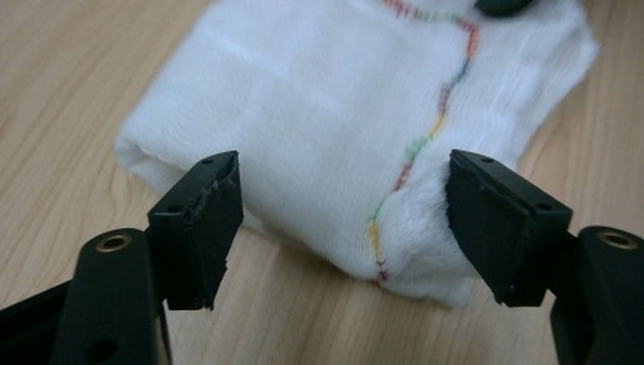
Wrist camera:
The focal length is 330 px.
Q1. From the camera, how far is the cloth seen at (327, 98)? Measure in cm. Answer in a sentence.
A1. The cloth seen at (327, 98) appears at a camera distance of 11.5 cm.

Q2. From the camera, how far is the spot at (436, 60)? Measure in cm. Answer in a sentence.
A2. The spot at (436, 60) appears at a camera distance of 12.4 cm.

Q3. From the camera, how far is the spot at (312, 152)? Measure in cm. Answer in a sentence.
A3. The spot at (312, 152) appears at a camera distance of 11.0 cm.

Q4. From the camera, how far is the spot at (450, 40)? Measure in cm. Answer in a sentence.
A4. The spot at (450, 40) appears at a camera distance of 12.6 cm.

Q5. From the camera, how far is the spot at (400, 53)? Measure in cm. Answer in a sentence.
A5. The spot at (400, 53) appears at a camera distance of 12.5 cm.

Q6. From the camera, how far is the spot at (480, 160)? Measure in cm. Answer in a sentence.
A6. The spot at (480, 160) appears at a camera distance of 8.7 cm.

